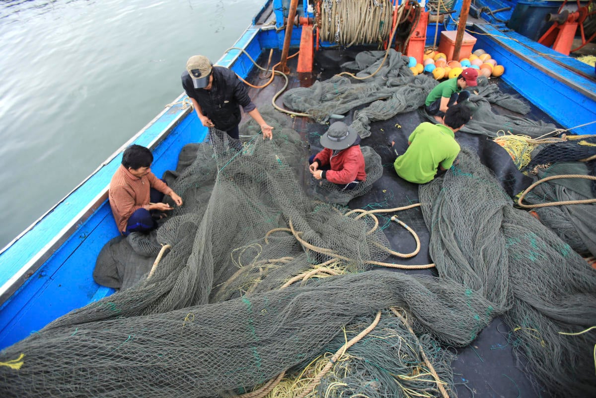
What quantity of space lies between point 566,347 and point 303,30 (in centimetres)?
631

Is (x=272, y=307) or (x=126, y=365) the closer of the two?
(x=126, y=365)

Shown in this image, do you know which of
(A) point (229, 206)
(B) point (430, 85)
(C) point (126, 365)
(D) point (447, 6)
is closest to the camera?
(C) point (126, 365)

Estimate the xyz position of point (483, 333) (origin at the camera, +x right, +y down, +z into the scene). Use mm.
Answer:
(1441, 1043, 2111)

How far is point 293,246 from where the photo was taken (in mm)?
2596

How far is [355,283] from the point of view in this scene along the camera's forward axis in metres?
1.97

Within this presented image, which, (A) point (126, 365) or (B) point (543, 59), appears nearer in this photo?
(A) point (126, 365)

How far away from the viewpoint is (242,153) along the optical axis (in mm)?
2859

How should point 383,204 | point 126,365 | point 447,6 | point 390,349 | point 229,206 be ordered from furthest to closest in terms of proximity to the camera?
point 447,6 → point 383,204 → point 229,206 → point 390,349 → point 126,365

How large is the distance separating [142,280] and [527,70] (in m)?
6.80

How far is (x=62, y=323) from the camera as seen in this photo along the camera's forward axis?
1600 mm

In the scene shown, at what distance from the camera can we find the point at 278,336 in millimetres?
1740

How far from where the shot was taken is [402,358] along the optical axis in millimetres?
1774

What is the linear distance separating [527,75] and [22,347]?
7296 millimetres

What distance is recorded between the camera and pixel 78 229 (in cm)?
236

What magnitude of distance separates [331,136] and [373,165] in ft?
2.81

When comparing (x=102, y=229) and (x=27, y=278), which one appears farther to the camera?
(x=102, y=229)

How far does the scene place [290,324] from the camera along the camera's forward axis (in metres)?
1.78

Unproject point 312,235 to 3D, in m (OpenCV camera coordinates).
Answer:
(0.13, 0.33, 2.46)

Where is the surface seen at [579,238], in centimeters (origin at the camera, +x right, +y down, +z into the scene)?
(260, 36, 251)

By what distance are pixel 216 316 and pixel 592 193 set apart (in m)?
3.77

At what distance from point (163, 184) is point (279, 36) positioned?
5.65 metres

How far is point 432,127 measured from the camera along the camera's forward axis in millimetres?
3051
